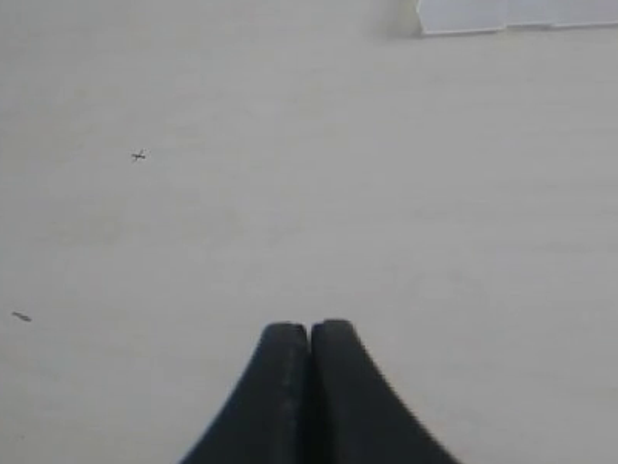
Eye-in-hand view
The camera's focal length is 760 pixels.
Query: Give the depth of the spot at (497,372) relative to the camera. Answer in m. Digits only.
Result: 0.309
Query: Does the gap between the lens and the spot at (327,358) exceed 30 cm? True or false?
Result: false
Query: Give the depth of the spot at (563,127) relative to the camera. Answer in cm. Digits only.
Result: 34.9
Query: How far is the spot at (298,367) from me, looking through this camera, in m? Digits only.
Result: 0.102
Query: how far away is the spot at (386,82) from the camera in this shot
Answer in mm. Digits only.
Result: 398
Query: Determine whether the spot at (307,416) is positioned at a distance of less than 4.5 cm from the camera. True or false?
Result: false
